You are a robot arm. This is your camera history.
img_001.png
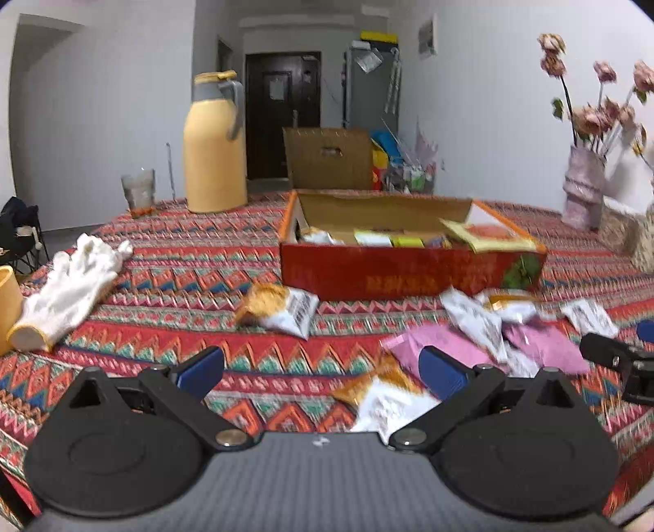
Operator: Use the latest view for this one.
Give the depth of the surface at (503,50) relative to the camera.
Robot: Approximately 0.99 meters.
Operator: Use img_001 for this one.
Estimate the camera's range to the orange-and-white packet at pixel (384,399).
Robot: Approximately 0.19 meters.
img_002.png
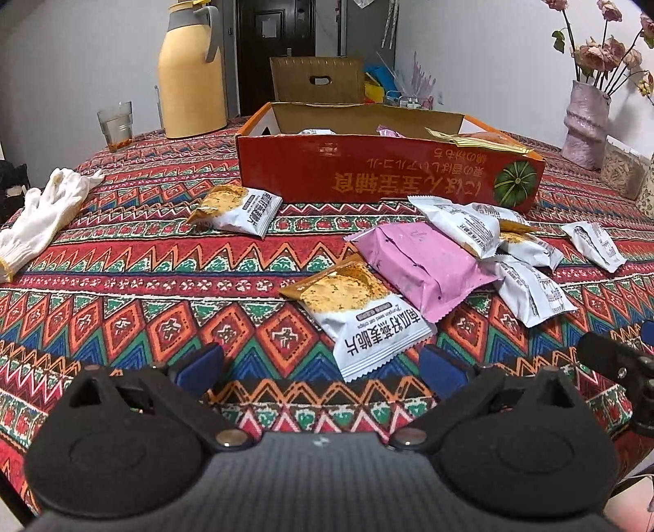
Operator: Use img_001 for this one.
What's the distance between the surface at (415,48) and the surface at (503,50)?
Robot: Approximately 1.39 meters.
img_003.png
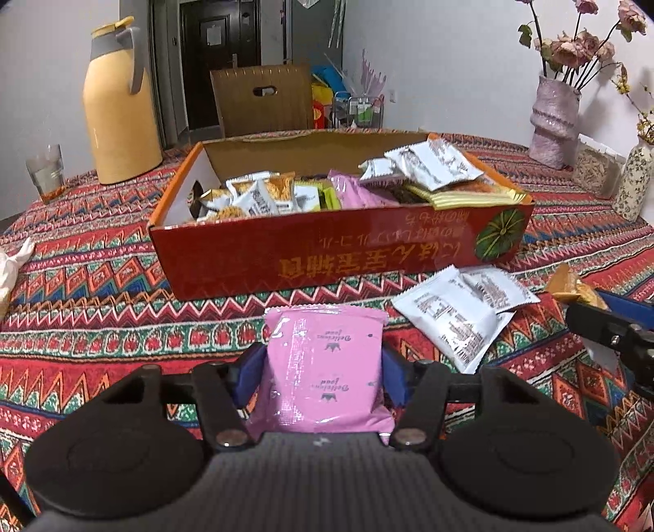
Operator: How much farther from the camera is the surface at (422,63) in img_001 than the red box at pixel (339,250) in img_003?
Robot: 1.79 meters.
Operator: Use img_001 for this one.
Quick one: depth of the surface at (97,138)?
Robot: Approximately 2.24 meters.
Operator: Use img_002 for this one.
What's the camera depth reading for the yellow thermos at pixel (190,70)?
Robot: Approximately 0.46 meters.
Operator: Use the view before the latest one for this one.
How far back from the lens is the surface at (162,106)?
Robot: Approximately 0.52 meters.
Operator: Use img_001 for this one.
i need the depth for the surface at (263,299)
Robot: Approximately 0.29 meters.
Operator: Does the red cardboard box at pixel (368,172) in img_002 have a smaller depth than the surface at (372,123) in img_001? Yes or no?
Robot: Yes.
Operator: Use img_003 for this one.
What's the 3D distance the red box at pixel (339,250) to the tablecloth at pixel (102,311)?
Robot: Approximately 0.21 meters.
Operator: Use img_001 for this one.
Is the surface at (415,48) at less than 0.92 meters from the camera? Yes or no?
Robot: No.
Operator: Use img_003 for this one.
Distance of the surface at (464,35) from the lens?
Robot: Approximately 0.90 meters.
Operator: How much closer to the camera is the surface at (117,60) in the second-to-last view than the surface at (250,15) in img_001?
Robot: 1.35 meters.
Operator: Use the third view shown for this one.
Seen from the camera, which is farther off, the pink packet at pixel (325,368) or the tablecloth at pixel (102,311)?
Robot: The tablecloth.
